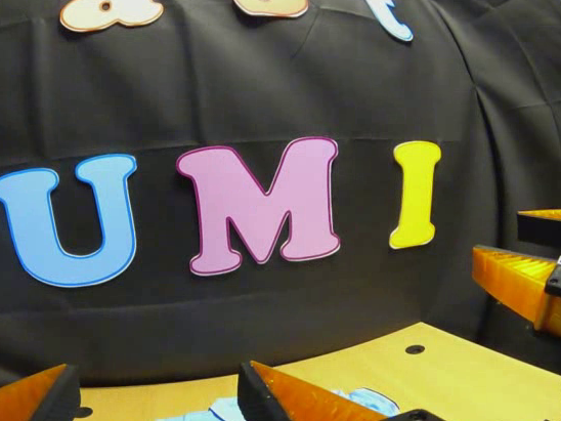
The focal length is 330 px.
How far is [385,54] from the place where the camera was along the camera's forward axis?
32.64 inches

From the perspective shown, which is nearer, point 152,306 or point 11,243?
point 11,243

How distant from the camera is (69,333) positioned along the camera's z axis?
1.874 feet

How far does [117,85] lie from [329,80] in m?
0.497

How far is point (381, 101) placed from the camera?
805mm

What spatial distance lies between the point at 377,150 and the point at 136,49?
25.02 inches

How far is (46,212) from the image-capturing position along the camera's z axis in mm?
525

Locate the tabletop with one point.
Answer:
(456, 379)

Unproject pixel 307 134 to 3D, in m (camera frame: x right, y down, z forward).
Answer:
(0.071, -0.194, 0.742)

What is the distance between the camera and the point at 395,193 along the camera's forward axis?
84.9 cm

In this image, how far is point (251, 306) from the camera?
2.399ft

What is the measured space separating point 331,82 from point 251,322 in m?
0.675

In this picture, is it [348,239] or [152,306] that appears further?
[348,239]

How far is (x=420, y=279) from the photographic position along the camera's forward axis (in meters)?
0.916

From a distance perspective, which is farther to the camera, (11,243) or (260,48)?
(260,48)

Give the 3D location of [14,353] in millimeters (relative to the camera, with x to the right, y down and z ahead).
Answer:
(-584, 397, 507)

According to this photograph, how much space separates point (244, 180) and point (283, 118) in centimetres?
19.0

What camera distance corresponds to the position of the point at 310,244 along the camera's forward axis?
0.757m
